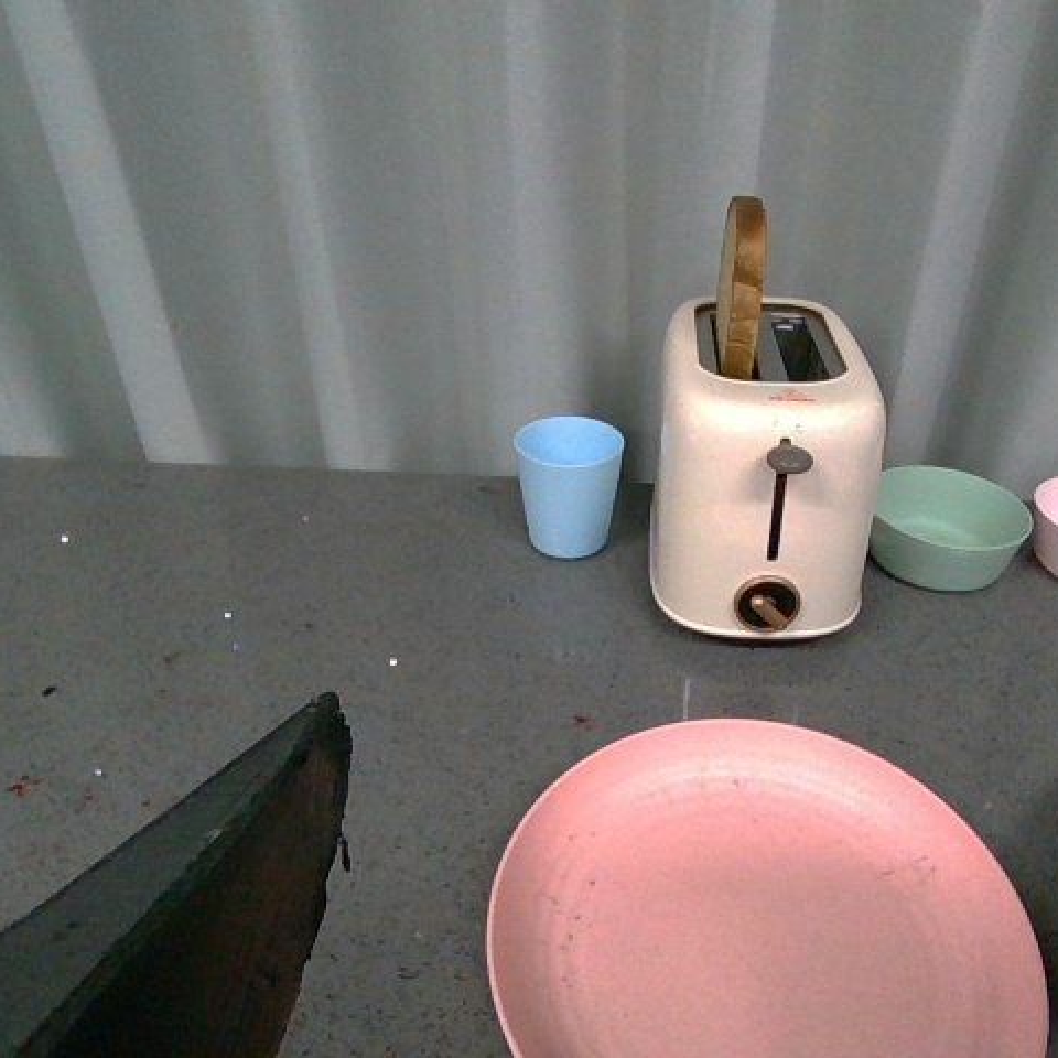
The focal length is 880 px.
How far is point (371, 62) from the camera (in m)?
0.60
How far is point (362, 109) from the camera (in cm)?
61.4
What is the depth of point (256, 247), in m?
0.68
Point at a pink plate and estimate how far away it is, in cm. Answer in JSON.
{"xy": [763, 900], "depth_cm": 40.9}
